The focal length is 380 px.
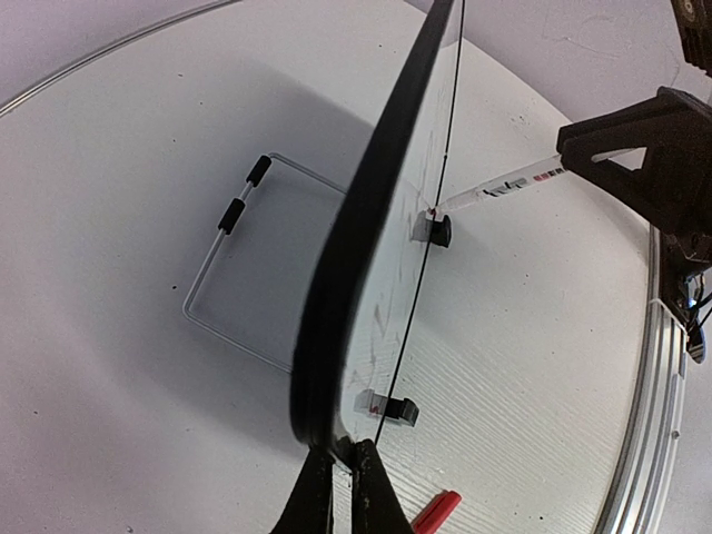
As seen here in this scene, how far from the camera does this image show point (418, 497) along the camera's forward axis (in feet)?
0.735

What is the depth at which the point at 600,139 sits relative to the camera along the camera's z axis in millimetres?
154

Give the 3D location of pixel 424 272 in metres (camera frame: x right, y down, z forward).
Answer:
(0.065, 0.010, 0.310)

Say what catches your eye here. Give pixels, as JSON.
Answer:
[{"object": "bent wire stand", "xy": [231, 215]}]

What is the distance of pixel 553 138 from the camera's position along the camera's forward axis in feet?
1.627

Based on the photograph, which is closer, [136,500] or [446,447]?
[136,500]

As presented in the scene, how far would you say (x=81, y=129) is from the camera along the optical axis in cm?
28.0

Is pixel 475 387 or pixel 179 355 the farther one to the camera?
pixel 475 387

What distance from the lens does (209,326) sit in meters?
0.241

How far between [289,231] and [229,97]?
0.167 meters

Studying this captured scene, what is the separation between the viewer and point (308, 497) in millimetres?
66

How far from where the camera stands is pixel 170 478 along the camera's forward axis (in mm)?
188

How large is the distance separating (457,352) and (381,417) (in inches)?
3.35

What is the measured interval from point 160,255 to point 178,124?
0.137 metres

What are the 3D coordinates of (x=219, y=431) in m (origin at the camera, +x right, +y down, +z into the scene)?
(-0.079, 0.107, 0.212)

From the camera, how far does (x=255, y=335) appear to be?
9.75 inches

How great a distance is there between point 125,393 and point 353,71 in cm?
40.8

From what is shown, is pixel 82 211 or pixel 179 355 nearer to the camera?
pixel 179 355
